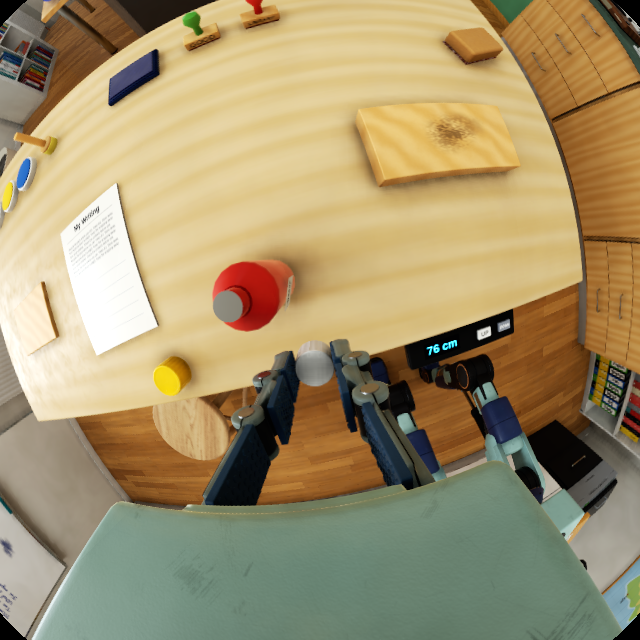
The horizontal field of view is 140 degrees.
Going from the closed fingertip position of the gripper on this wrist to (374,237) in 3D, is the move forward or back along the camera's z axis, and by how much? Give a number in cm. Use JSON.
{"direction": "forward", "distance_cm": 14.2}

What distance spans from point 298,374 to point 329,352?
0.087 ft

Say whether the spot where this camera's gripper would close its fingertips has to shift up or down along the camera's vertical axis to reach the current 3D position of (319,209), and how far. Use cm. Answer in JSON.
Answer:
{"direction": "up", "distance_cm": 17.0}

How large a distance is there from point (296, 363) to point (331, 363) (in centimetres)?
2.3

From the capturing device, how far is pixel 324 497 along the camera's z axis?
1.380m

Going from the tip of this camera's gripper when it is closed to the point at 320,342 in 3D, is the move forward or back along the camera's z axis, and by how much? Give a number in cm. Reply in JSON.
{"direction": "forward", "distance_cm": 2.3}

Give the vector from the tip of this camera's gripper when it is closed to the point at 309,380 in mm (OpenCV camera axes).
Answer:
(-4, 7, 9)

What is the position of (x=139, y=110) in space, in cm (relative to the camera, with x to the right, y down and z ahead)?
(-29.2, -33.8, 25.2)

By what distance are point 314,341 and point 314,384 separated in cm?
3.1

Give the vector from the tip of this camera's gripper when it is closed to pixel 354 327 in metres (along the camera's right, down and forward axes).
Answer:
(0.048, -0.025, 0.169)

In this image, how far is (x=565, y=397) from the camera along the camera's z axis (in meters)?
1.251

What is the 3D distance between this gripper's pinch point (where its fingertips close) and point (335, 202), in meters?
0.223

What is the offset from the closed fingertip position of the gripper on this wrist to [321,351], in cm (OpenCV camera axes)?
(0.5, -1.4, 0.5)

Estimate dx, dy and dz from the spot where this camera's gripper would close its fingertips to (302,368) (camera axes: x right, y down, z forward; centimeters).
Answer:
(-0.8, -0.2, 0.7)

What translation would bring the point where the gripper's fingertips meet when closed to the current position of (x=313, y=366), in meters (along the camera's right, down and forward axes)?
(-0.001, -0.003, 0.007)

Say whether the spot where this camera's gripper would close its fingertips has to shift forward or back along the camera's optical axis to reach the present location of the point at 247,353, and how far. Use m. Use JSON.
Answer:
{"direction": "forward", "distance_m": 0.177}

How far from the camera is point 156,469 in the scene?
4.469 ft

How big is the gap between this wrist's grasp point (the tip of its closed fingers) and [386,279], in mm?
197

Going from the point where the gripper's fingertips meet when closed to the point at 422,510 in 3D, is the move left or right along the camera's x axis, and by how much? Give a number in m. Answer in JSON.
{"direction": "right", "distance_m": 0.020}

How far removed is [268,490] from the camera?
1368mm
